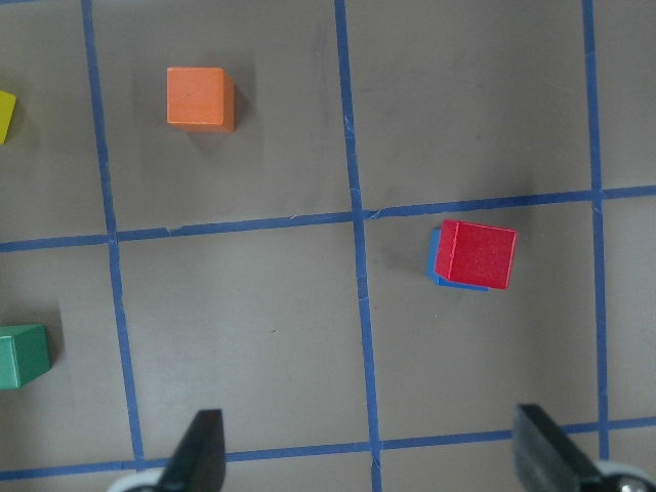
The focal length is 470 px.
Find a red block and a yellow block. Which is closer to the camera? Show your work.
Red block: pixel (477, 255), depth ≈ 38.1 cm
Yellow block: pixel (6, 115), depth ≈ 44.7 cm
Depths: 38.1 < 44.7
Closer to the camera: red block
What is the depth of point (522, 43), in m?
0.458
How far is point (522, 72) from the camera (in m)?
0.461
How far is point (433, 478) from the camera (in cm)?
49.6
